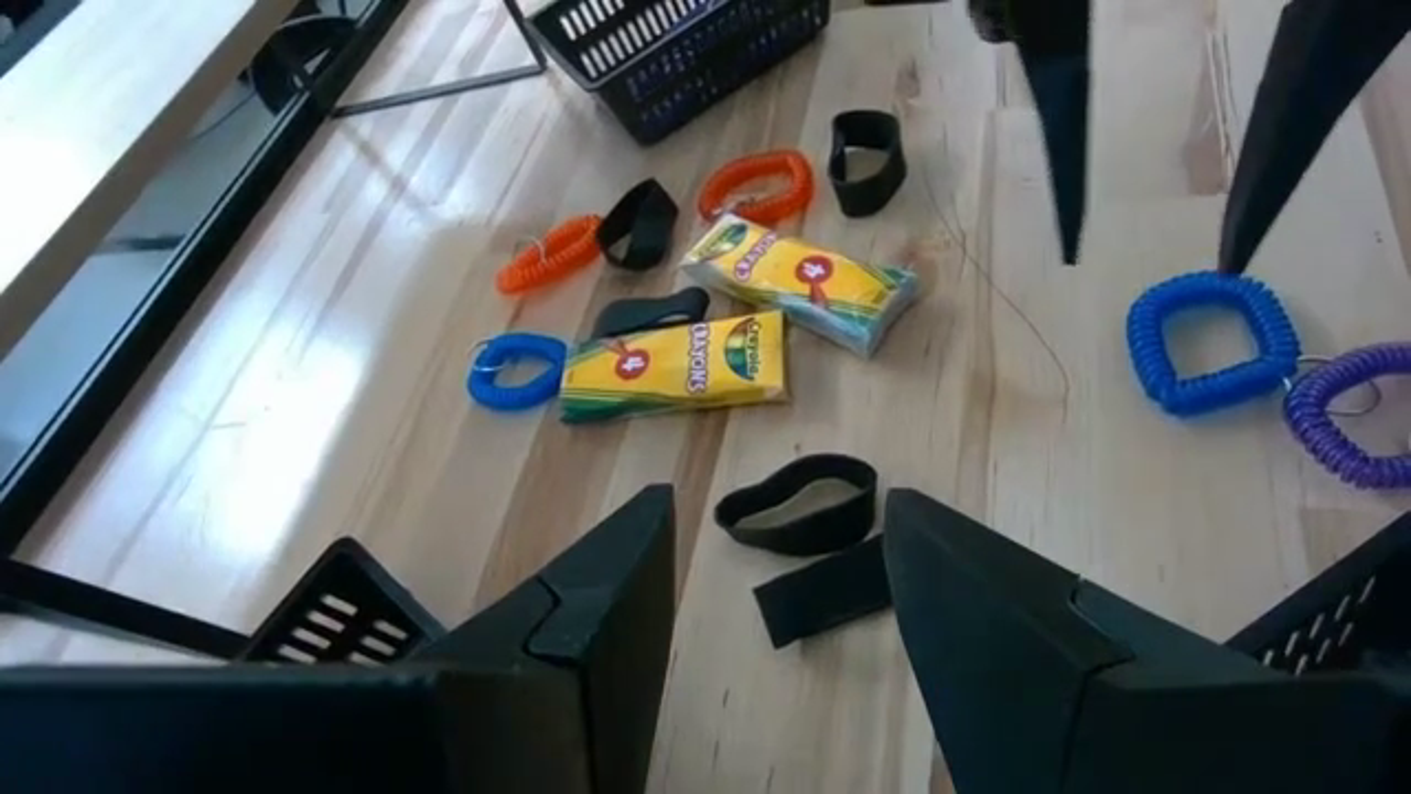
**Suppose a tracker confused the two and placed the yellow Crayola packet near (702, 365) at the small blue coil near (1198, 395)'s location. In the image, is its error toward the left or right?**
right

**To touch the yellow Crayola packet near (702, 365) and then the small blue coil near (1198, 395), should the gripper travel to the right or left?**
right

